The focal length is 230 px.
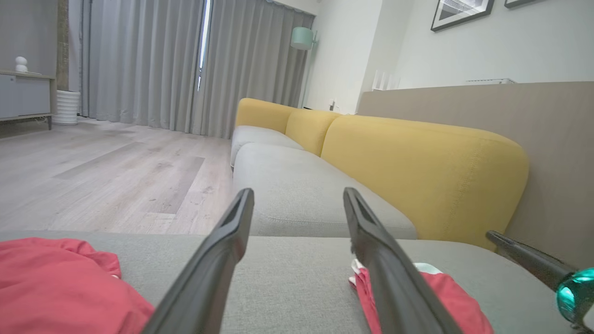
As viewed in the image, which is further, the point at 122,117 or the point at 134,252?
the point at 122,117

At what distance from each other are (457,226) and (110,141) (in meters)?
2.708

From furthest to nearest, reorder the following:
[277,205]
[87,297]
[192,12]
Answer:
[192,12], [277,205], [87,297]

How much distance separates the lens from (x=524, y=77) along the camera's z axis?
1.017m

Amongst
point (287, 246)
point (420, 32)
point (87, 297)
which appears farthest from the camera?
point (420, 32)

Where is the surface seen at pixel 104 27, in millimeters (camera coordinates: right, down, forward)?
(-2420, -1892, 2700)

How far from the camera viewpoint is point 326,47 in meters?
2.748

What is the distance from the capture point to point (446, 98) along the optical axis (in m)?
1.115

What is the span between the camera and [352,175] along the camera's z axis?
1.245 m

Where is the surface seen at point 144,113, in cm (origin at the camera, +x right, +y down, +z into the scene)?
(-213.2, -89.7, 311.1)

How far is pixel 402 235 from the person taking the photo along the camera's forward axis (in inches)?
27.86

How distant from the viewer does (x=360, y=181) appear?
3.792ft

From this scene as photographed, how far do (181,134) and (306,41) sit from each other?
2084mm

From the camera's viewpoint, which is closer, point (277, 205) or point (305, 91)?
point (277, 205)

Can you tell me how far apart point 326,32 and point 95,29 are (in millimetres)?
2884

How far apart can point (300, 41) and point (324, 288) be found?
321.9cm

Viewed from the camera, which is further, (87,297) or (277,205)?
(277,205)

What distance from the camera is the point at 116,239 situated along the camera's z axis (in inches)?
13.27

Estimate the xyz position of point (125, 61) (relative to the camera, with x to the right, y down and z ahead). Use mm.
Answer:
(-2251, -1529, 2875)

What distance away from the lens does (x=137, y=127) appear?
117.82 inches

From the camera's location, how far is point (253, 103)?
268.6 centimetres

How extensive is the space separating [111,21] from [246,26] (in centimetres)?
168.4

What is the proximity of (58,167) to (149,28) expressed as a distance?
2448mm
